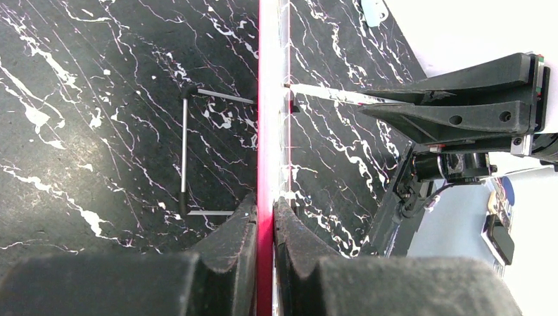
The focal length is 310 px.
Relative to the camera, the spot at pixel (148, 186) sits at a depth of 32.2 cm.
The range from the camera to the spot at pixel (315, 282) is 3.4 cm.
The spot at pixel (148, 186) and the spot at pixel (200, 86) are 13.9 cm apart.
Seen from the camera, the spot at pixel (200, 86) lies at a depth of 37.9 cm.
The estimated depth of the spot at pixel (349, 166) from the camera is 53.6 cm.
